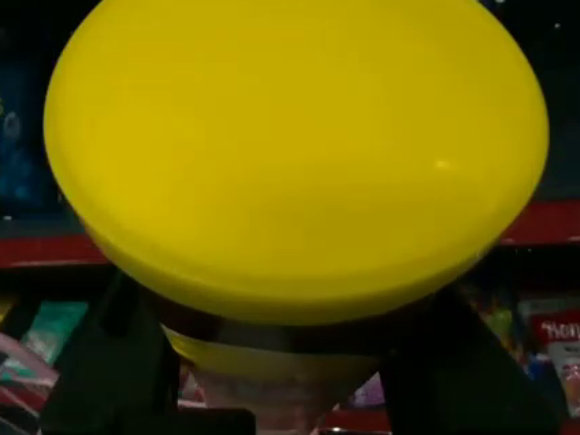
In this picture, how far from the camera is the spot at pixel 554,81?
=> 24.4in
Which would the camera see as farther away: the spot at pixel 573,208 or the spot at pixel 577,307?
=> The spot at pixel 577,307
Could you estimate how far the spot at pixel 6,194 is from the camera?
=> 22.6in
